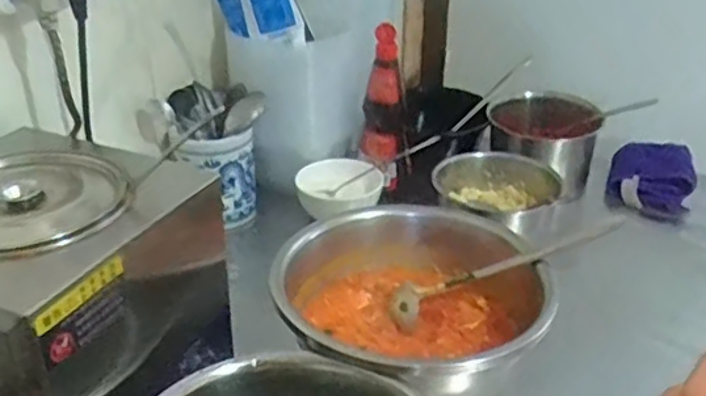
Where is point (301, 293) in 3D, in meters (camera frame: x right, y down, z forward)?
(-0.051, 0.093, 0.747)

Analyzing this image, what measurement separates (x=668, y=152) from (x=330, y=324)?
1.732 feet

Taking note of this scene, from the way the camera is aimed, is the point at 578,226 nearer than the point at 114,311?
No

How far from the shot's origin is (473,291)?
2.390ft

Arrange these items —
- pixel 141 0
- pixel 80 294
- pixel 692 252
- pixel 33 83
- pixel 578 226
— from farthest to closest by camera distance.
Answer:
pixel 578 226, pixel 692 252, pixel 141 0, pixel 33 83, pixel 80 294

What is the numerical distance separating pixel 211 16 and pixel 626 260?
22.40 inches

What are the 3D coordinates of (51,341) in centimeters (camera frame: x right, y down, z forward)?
(-18.8, 9.0, 47.6)

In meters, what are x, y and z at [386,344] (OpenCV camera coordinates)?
(0.031, 0.133, 0.693)

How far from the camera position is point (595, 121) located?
101.8 centimetres

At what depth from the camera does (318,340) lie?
0.602 meters

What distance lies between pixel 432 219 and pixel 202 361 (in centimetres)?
25.4

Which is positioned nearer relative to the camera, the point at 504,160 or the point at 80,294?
the point at 80,294

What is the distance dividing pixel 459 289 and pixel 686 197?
0.433m

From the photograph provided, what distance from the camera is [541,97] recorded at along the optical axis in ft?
3.440

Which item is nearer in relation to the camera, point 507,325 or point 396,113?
point 507,325

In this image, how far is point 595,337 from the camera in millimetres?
767

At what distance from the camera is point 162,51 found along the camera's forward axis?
34.85 inches

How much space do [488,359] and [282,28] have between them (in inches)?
18.32

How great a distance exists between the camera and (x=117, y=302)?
521mm

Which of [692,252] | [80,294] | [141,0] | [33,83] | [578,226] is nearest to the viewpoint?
[80,294]

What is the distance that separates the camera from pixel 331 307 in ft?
2.433

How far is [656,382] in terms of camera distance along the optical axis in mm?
747

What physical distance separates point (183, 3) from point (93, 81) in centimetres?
21.9
